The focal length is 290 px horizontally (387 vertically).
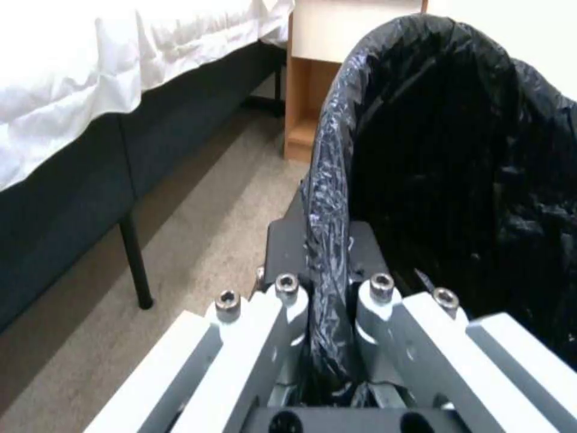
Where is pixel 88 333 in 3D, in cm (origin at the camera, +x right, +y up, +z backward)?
(-38.7, -17.3, -56.9)

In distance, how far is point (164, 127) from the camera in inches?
21.82

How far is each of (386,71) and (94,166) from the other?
416mm

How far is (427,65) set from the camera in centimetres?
16.4

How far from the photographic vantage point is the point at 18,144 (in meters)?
0.265

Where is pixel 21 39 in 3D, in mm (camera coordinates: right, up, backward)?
(-228, 113, -250)

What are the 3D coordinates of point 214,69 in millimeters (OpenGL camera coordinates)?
(-172, 260, -696)

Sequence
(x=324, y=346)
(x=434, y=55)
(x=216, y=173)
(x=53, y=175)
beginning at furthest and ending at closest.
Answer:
1. (x=216, y=173)
2. (x=53, y=175)
3. (x=434, y=55)
4. (x=324, y=346)

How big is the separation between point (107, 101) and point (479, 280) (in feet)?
1.359

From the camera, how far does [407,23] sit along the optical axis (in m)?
0.152

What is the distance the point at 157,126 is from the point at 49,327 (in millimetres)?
371

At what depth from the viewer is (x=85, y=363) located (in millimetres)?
528

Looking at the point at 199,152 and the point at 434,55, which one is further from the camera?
the point at 199,152

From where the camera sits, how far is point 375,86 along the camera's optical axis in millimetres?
153

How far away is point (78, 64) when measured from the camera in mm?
302

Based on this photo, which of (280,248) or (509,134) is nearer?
(280,248)

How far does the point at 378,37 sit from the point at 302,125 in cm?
100.6

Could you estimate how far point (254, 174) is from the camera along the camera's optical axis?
101.1 centimetres

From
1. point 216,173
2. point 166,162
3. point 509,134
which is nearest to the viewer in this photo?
point 509,134

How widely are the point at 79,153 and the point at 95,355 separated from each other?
0.309 m

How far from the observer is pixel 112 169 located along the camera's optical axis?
0.447m

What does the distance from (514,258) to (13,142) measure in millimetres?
410

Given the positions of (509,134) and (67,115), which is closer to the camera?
(509,134)
